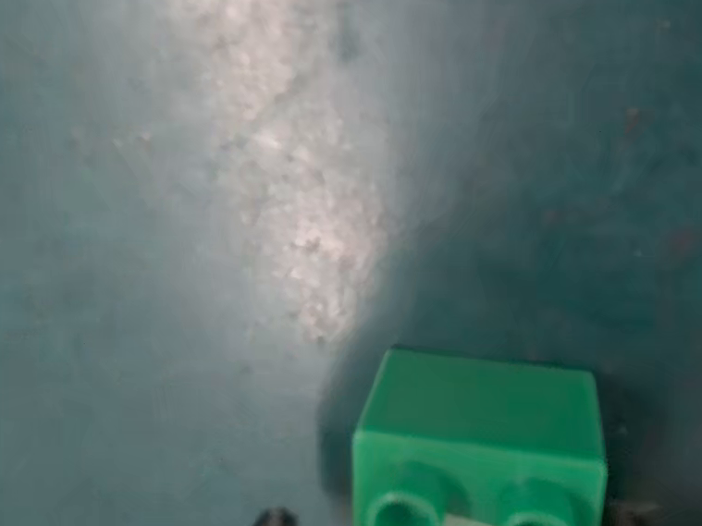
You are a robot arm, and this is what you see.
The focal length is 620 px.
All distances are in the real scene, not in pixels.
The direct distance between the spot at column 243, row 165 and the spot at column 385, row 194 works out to two centimetres.
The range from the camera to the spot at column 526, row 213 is nine centimetres.
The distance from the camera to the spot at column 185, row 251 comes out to eleven centimetres.
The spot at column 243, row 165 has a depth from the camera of ten centimetres.
